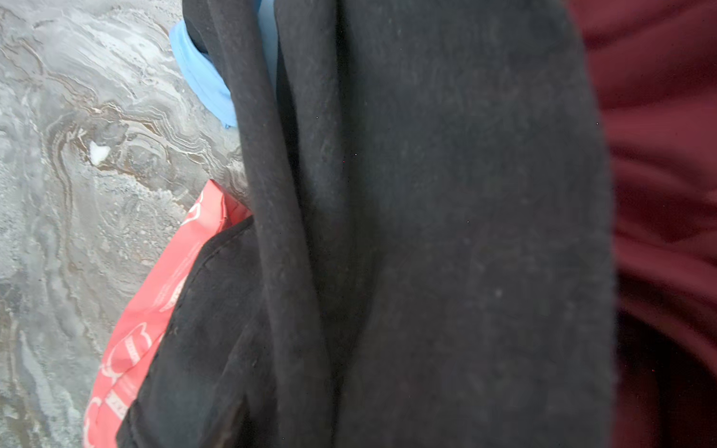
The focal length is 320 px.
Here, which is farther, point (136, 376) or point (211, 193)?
point (211, 193)

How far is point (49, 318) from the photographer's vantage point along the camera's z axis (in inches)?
9.10

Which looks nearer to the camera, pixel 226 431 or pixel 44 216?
pixel 226 431

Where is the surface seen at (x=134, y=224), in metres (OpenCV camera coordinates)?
(-0.179, 0.001, 0.237)

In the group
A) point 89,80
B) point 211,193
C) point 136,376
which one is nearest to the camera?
point 136,376

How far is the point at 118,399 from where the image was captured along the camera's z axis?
16.2 cm

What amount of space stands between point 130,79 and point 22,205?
0.459ft

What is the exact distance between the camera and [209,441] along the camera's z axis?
0.229 ft

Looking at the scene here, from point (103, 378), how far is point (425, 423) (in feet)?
0.637

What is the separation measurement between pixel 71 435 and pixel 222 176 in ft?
0.709

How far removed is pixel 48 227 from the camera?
24.3 centimetres

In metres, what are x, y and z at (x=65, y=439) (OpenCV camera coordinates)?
(-0.222, 0.153, 0.217)

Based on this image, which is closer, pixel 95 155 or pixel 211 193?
pixel 211 193

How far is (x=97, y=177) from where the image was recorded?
246mm

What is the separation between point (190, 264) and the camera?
19.9 cm

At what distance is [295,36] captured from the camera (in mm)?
104

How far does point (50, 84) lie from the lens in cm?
26.3

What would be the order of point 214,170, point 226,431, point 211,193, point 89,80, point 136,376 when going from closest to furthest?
point 226,431 → point 136,376 → point 211,193 → point 214,170 → point 89,80

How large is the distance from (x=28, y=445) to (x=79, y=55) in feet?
1.009

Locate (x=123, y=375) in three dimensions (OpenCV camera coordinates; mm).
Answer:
(-135, 81, 168)

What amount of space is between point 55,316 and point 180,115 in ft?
0.601

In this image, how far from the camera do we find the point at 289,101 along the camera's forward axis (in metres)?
0.109

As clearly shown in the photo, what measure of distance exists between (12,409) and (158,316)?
0.173 meters
